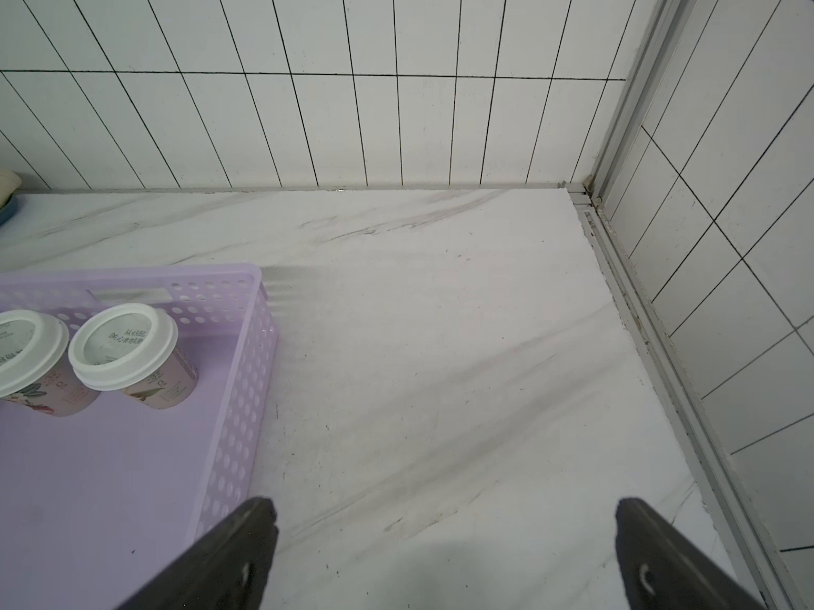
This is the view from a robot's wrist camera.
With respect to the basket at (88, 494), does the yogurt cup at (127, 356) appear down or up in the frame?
up
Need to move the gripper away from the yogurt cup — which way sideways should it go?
right
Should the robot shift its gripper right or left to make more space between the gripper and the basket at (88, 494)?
right
